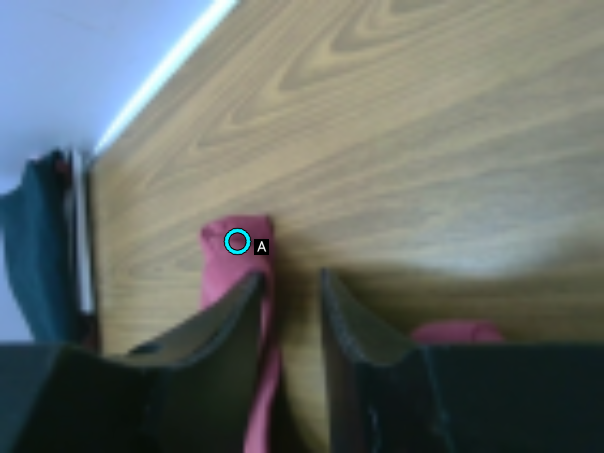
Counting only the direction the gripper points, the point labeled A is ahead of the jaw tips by 0.024 meters.
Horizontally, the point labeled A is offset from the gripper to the left.
